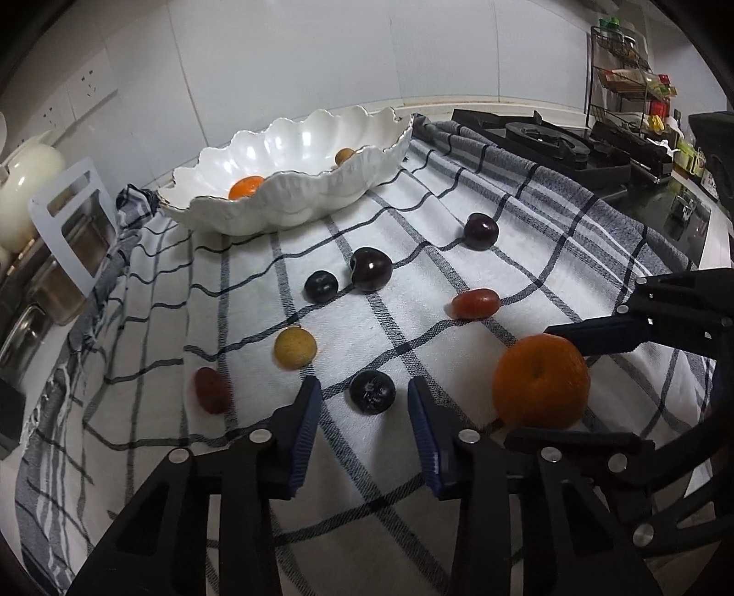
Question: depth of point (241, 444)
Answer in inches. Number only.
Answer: 3

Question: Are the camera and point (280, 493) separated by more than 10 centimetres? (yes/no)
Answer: no

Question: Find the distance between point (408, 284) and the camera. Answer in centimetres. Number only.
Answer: 18

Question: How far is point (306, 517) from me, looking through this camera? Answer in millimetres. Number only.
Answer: 100

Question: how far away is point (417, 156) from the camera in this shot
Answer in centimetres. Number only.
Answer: 31

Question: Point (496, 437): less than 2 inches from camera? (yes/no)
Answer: no

